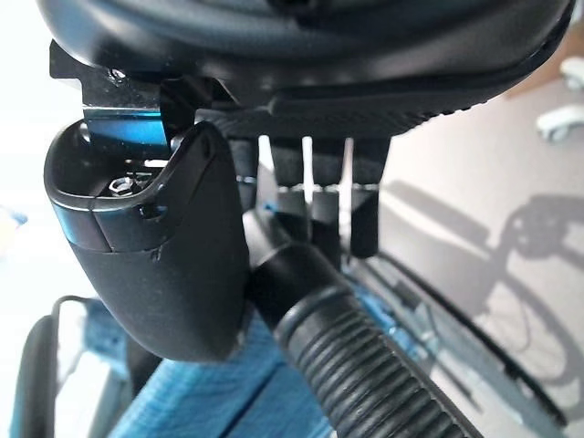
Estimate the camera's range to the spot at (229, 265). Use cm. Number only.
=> 8.2
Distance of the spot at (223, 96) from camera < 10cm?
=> Yes.
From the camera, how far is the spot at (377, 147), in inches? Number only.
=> 4.9
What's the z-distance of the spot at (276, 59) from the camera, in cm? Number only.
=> 5.1
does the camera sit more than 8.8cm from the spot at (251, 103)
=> No.
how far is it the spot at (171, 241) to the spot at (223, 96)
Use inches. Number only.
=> 1.6
